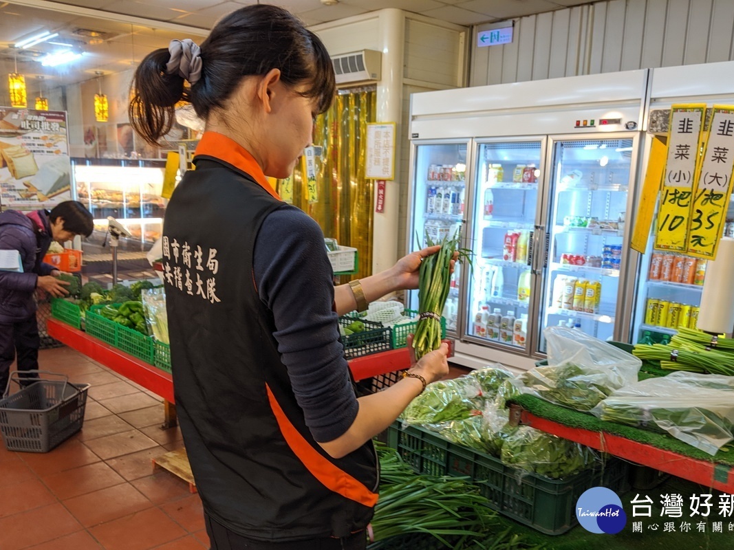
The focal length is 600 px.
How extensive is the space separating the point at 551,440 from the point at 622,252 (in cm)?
245

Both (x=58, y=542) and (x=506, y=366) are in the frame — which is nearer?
(x=58, y=542)

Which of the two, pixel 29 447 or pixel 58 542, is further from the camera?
pixel 29 447

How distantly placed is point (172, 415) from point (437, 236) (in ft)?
9.96

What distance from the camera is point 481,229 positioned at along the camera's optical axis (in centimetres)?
562

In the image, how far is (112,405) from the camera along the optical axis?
4.73m

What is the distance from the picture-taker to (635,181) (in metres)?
4.35

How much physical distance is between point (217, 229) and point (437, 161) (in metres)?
5.16

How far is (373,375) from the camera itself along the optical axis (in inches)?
120

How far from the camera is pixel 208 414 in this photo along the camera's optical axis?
3.94 ft

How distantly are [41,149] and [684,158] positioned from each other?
5.98m

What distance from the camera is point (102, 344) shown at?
3.54m

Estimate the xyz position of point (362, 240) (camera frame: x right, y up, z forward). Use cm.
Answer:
(-5, 39, 670)

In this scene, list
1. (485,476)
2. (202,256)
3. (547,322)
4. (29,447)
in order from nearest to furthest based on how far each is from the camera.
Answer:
(202,256) < (485,476) < (29,447) < (547,322)

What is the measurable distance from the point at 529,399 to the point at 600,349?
49 cm

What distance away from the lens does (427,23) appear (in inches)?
246

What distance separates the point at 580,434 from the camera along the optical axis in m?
2.03

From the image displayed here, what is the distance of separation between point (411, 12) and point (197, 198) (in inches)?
219

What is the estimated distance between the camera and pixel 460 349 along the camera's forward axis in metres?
5.82

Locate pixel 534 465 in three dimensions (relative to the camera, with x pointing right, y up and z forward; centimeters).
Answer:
(69, -78, 246)

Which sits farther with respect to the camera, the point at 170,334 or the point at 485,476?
the point at 485,476

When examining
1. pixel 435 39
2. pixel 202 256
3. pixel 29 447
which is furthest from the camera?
pixel 435 39

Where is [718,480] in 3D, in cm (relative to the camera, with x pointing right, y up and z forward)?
(102, -60, 174)
